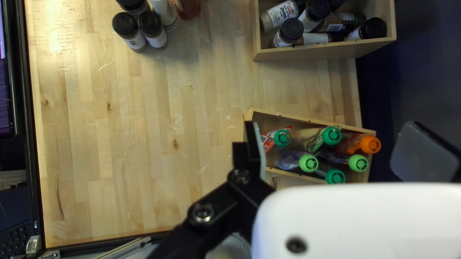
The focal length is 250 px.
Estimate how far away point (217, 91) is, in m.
0.60
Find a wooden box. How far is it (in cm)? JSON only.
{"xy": [356, 47], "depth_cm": 53.5}
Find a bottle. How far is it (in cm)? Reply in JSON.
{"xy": [124, 23], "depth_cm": 47.8}
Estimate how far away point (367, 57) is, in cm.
76.5
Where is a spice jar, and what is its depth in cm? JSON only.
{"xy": [149, 22], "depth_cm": 48.0}
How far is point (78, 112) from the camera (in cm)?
57.3
